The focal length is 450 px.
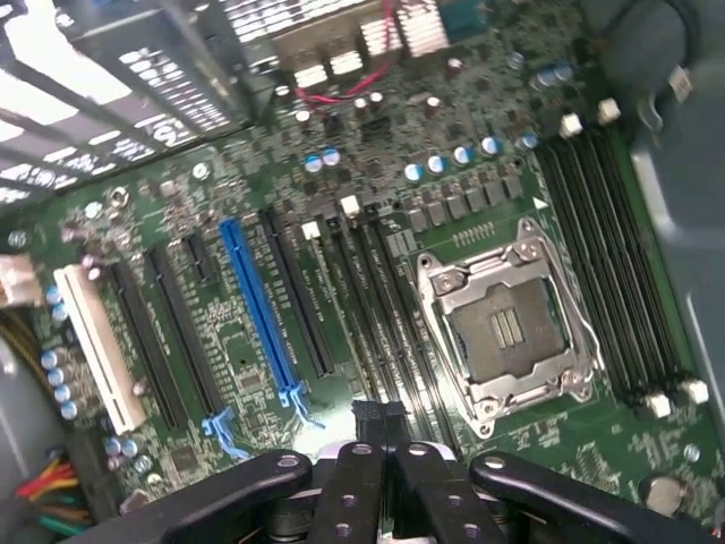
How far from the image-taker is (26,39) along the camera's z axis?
119mm

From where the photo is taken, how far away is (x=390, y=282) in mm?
229

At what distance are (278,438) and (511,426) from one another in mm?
124

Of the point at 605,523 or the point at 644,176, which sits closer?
the point at 605,523

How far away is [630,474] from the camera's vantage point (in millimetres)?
239

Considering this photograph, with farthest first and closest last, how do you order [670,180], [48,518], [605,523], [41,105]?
[670,180]
[48,518]
[41,105]
[605,523]

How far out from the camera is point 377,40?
7.81 inches

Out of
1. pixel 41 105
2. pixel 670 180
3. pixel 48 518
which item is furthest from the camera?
pixel 670 180

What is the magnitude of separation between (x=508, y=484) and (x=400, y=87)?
19.4 centimetres

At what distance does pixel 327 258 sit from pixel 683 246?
0.18 metres

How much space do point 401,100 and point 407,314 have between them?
0.11 metres

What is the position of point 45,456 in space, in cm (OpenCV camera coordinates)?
(-15.2, 8.6, 21.3)

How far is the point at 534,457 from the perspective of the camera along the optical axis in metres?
0.24

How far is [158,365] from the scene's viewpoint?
9.00 inches

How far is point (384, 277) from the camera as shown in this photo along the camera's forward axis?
0.755 ft

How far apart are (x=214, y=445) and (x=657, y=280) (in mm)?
250

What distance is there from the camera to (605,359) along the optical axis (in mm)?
233

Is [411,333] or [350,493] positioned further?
[411,333]

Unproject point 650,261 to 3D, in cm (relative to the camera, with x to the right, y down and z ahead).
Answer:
(15.3, -0.8, 23.4)

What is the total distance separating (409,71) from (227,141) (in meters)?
0.10

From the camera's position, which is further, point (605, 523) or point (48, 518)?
point (48, 518)

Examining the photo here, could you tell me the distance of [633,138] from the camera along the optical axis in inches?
8.93

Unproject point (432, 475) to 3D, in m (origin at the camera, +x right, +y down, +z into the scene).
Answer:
(0.015, 0.043, 0.096)
